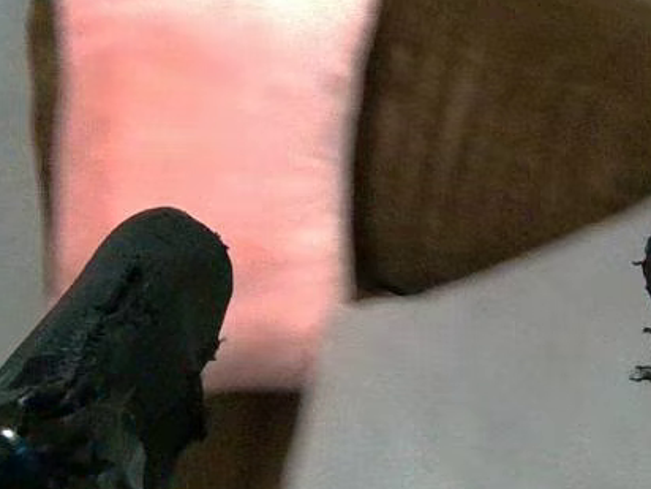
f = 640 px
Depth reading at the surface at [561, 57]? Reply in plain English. Roughly 0.557 m.
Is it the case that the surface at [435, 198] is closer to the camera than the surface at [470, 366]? No.
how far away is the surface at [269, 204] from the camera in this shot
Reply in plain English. The depth is 0.563 m.
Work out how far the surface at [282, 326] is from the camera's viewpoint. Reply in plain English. 0.568 m.
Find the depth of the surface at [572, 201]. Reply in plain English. Its depth is about 0.559 m.
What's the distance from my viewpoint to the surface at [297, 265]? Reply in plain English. It's roughly 0.575 m from the lens.
